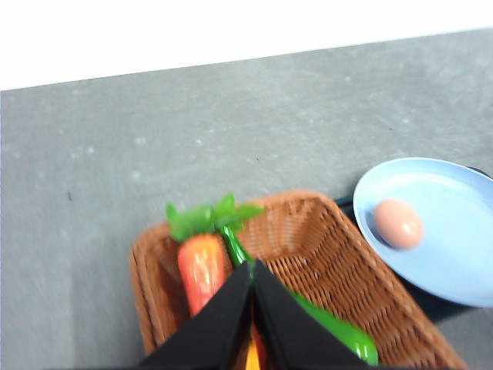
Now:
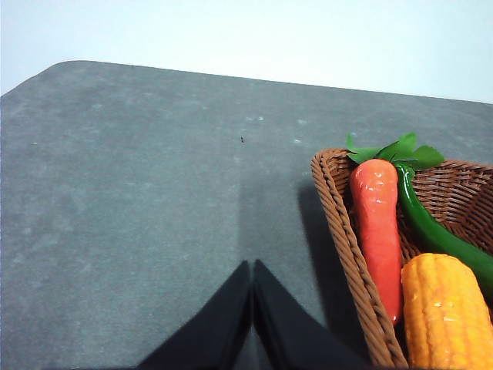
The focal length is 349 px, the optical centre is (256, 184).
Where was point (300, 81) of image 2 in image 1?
[133, 71]
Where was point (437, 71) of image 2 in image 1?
[275, 29]
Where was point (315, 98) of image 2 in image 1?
[154, 93]
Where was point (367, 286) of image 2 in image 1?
out of view
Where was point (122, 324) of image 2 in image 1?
out of view
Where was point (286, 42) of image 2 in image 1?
[100, 32]
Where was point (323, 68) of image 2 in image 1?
[156, 52]
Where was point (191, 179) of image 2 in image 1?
[10, 291]
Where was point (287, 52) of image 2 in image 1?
[106, 44]
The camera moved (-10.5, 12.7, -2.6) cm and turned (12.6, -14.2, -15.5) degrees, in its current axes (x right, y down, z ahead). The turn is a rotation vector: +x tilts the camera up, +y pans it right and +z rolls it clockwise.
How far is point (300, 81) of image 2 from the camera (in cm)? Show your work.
Same point in image 1: (133, 71)
Lens distortion: small
With the camera's turn undone = (133, 71) rotated by (-12.6, 14.2, 15.5) degrees = (248, 139)
Disparity in y = 139 - 81 = 58 px
Pixels from centre = 139 - 184 = -45 px
Depth = (focal length * move down - pixels from centre * move ahead) / disparity = (349 * 12.7 - (-45) * (-2.6)) / 58 = (4432.3 - 117) / 58 = 4315.3 / 58 = 74.4 cm
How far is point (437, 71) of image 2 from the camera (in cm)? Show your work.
Same point in image 1: (275, 29)
Lens distortion: small
With the camera's turn undone = (275, 29) rotated by (-12.6, 14.2, 15.5) degrees = (391, 129)
Disparity in y = 129 - 71 = 58 px
Pixels from centre = 129 - 184 = -55 px
Depth = (focal length * move down - pixels from centre * move ahead) / disparity = (349 * 12.7 - (-55) * (-2.6)) / 58 = (4432.3 - 143) / 58 = 4289.3 / 58 = 74.0 cm
